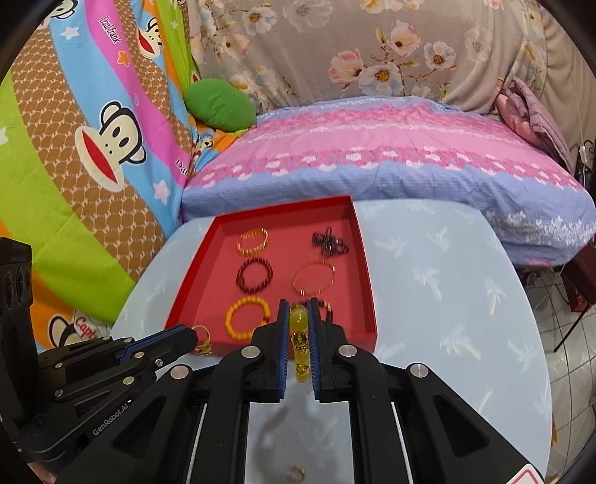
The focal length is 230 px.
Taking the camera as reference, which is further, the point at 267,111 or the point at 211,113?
the point at 267,111

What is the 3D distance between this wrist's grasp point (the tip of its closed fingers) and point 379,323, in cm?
14.9

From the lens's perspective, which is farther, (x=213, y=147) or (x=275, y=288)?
(x=213, y=147)

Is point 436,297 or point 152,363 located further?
point 436,297

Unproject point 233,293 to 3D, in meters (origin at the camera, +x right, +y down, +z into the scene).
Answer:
(-0.095, 0.062, 0.319)

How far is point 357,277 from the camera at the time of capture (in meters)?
0.29

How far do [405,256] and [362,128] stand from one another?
0.53 m

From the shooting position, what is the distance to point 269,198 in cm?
49.4

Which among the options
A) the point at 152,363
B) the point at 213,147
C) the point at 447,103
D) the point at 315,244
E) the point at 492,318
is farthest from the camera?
the point at 447,103

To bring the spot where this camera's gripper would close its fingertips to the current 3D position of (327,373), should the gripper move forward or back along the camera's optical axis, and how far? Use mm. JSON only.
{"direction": "back", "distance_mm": 58}

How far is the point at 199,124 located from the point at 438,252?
930mm

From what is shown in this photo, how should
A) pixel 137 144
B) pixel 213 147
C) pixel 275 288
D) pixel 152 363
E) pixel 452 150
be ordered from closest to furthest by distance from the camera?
pixel 152 363, pixel 275 288, pixel 137 144, pixel 452 150, pixel 213 147

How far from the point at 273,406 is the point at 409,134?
71.5 centimetres

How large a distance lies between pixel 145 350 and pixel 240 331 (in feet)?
0.55

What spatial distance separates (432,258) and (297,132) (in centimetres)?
63.3

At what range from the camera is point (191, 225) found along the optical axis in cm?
49.7

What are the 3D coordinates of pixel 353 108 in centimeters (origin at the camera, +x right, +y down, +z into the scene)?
(23.9, -62.5, 85.5)

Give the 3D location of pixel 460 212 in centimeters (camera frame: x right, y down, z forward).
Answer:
(28.9, -6.8, 33.6)

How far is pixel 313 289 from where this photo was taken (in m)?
0.30

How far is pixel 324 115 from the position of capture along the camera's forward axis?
84.1 cm

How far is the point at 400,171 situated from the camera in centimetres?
41.0

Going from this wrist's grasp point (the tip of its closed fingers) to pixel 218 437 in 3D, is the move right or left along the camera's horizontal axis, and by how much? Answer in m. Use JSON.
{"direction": "left", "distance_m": 0.021}

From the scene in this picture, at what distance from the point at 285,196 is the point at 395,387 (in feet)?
1.49

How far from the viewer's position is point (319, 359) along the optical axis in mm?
77

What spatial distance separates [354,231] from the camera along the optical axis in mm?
329

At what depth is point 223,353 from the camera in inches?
9.20

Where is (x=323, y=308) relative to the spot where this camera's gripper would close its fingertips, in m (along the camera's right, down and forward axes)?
(0.028, 0.033, 0.143)
